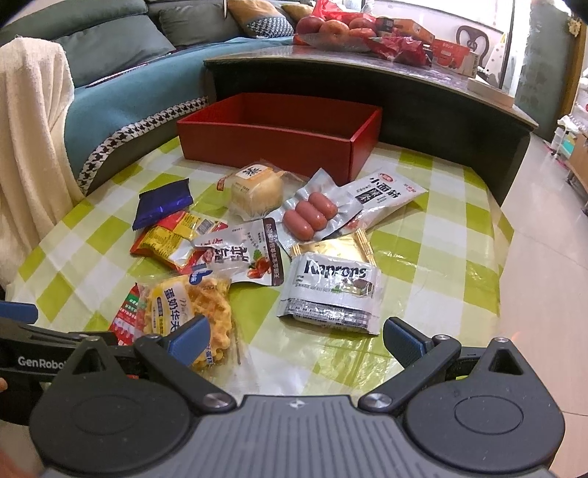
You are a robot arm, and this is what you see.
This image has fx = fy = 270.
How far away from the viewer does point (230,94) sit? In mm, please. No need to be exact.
503
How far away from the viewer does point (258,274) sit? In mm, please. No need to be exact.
256
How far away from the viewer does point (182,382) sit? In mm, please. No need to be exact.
62
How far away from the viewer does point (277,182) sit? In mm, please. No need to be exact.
297
